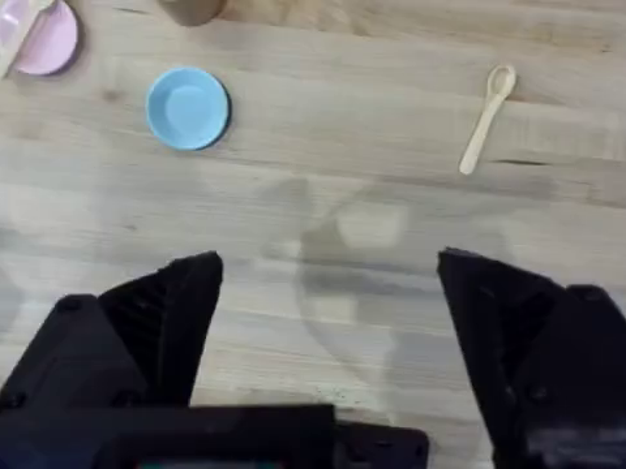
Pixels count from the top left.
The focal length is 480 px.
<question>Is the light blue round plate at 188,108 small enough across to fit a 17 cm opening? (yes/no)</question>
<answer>yes</answer>
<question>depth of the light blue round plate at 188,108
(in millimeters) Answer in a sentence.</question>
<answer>The range from the camera to the light blue round plate at 188,108 is 462 mm.</answer>
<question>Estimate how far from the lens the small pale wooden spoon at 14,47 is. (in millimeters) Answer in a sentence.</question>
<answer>The depth of the small pale wooden spoon at 14,47 is 459 mm.</answer>
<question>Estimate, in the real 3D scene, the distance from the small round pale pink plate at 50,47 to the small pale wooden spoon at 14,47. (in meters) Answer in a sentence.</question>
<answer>Going straight from the small round pale pink plate at 50,47 to the small pale wooden spoon at 14,47 covers 0.034 m.</answer>
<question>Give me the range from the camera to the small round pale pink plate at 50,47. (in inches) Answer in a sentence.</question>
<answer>The range from the camera to the small round pale pink plate at 50,47 is 18.1 in.</answer>
